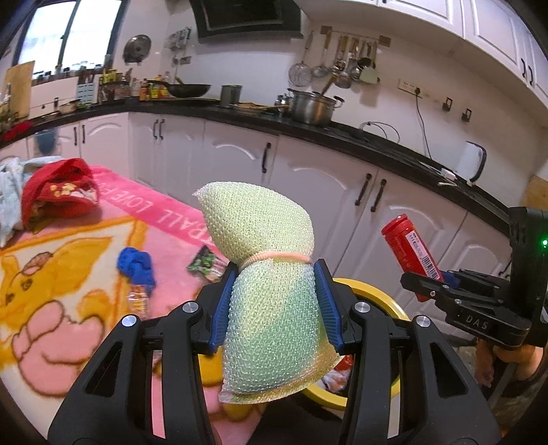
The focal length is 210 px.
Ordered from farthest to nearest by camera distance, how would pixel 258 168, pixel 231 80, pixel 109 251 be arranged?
pixel 231 80
pixel 258 168
pixel 109 251

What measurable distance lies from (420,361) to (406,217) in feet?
0.562

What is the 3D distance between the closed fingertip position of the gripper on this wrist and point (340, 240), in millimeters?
736

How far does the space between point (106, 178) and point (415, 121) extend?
1442mm

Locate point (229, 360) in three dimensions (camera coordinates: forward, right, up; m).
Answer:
(0.075, -0.019, -0.062)

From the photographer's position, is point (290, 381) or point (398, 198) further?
point (398, 198)

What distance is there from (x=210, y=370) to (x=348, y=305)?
18.7 centimetres

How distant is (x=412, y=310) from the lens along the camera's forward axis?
2.509 feet

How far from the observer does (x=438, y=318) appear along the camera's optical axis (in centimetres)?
70.6

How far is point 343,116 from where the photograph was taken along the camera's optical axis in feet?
3.593

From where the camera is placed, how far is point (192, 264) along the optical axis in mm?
295

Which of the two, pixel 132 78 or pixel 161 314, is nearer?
pixel 161 314

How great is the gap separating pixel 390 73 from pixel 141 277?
1384mm

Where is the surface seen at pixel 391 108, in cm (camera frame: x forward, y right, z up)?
(94.5, 67.1, 62.1)

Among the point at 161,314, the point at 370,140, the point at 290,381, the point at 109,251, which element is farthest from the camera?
the point at 370,140

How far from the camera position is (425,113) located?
33.67 inches

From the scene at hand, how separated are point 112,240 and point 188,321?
1.131 ft

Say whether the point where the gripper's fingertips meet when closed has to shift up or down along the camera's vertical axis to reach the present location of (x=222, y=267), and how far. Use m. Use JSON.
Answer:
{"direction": "down", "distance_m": 0.037}

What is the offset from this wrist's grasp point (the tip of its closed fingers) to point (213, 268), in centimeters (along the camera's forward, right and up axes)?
(16.4, -8.9, -4.0)

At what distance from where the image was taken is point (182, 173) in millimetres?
1091

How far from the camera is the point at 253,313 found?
0.280ft

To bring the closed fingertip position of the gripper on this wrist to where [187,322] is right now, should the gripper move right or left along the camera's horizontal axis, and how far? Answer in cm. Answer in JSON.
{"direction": "left", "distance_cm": 3.2}

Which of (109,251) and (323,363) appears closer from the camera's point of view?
(323,363)

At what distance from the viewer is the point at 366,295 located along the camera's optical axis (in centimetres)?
39.4

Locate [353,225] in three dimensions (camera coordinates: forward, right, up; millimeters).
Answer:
(765, 304, -31)

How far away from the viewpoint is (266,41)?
1.074m

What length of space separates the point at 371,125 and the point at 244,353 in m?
1.176
